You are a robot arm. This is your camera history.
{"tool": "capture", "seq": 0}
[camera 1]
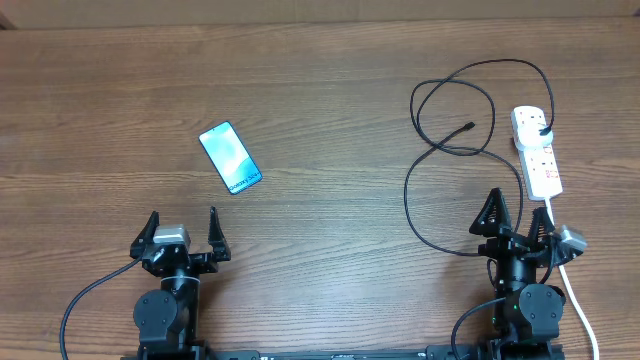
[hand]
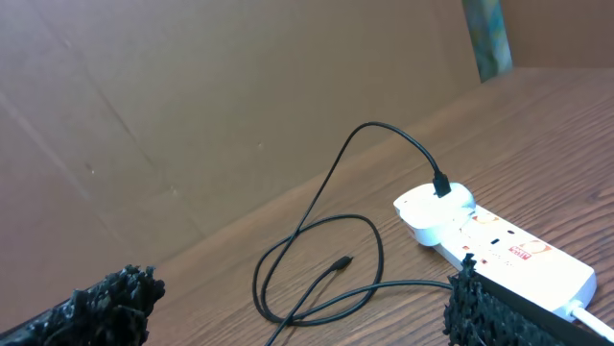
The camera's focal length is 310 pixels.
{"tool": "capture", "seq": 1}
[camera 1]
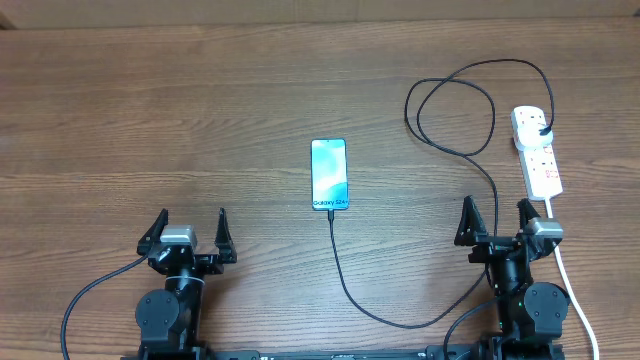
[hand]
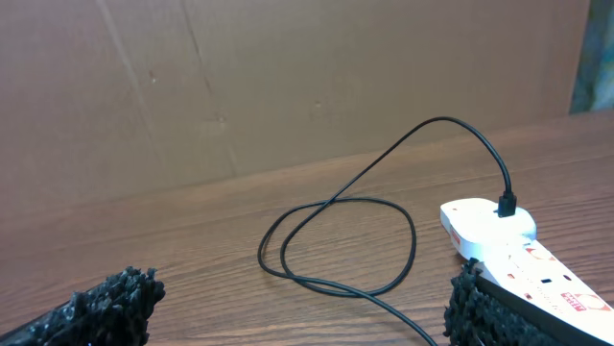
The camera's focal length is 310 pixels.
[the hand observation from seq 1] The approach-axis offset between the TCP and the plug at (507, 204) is 178 mm.
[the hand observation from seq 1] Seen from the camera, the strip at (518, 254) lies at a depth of 285 mm.
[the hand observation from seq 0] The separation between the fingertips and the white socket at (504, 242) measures 249 mm.
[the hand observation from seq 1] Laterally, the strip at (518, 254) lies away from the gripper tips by 197 mm to the right.
